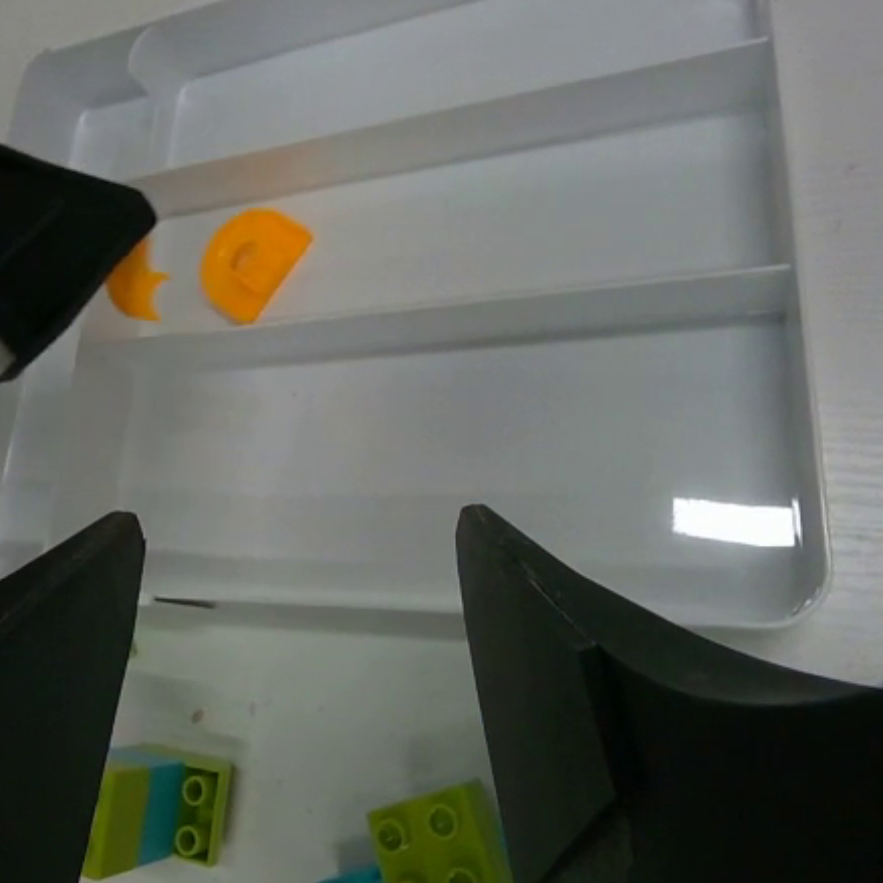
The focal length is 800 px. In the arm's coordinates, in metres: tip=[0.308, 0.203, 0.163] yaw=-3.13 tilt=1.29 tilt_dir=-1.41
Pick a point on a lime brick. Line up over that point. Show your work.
Lime brick: pixel (442, 847)
Spot straight below the gripper: (496, 618)
Gap right in the picture ≈ -0.011 m
Gap up in the picture ≈ -0.066 m
Picture right, in the arm's axes = (cos(yaw), sin(yaw)) = (cos(-3.13), sin(-3.13)) = (-1.000, -0.012)
Picture up, in the arm's axes = (-sin(yaw), cos(yaw)) = (0.012, -1.000)
Move = gap right · picture right + gap up · picture up = -0.011 · (-1.000, -0.012) + (-0.066) · (0.012, -1.000) = (0.010, 0.066) m
New position = tip + move = (0.308, 0.203) + (0.010, 0.066) = (0.318, 0.269) m
Distance to move = √(0.010² + 0.066²) = 0.067 m
Lined up before moving (within 0.02 m)? 0.067 ≥ 0.02, so no
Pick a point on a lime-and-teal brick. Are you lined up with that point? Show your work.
Lime-and-teal brick: pixel (164, 811)
Spot straight below the gripper: (496, 618)
Gap right in the picture ≈ -0.114 m
Gap up in the picture ≈ -0.061 m
Picture right, in the arm's axes = (cos(yaw), sin(yaw)) = (cos(-3.13), sin(-3.13)) = (-1.000, -0.012)
Picture up, in the arm's axes = (-sin(yaw), cos(yaw)) = (0.012, -1.000)
Move = gap right · picture right + gap up · picture up = -0.114 · (-1.000, -0.012) + (-0.061) · (0.012, -1.000) = (0.113, 0.062) m
New position = tip + move = (0.308, 0.203) + (0.113, 0.062) = (0.421, 0.265) m
Distance to move = √(0.113² + 0.062²) = 0.129 m
Lined up (within 0.02 m)? 0.129 ≥ 0.02, so no
